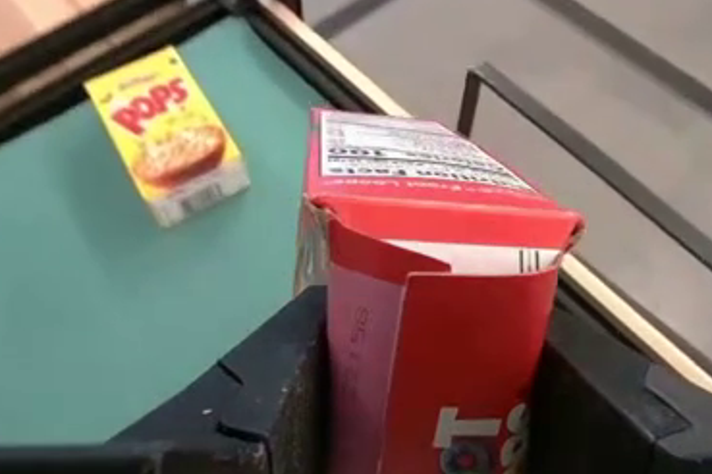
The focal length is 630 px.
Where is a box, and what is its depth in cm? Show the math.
Location: (168, 131)
Endpoints: (122, 157), (213, 111)
Apparent size = sqrt((213 - 122)**2 + (157 - 111)**2) = 102 px
Actual size ~ 7.0 cm
Distance = focal length * actual size / apparent size = 630 * 7.0 / 102 = 43.2 cm
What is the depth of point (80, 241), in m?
0.440
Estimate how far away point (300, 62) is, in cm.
51.2
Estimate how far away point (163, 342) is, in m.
0.404
